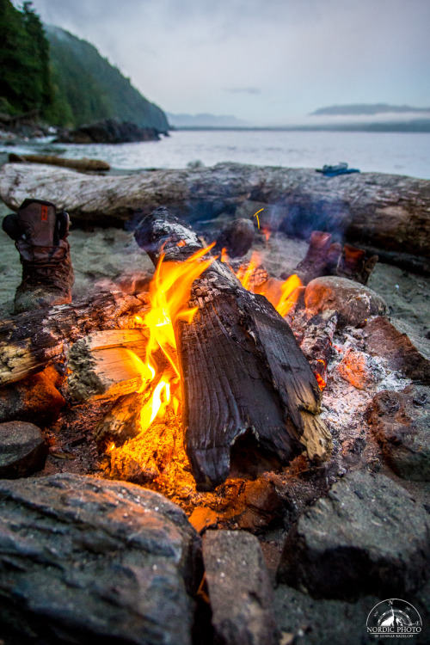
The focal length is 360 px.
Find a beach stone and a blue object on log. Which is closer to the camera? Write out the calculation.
Beach stone: at (343, 299), depth: about 72.8 cm
Blue object on log: at (337, 169), depth: about 130.8 cm
Comparison: 72.8 < 130.8
Closer: beach stone
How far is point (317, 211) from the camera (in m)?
1.225
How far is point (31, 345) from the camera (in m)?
0.530
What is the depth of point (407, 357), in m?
0.614
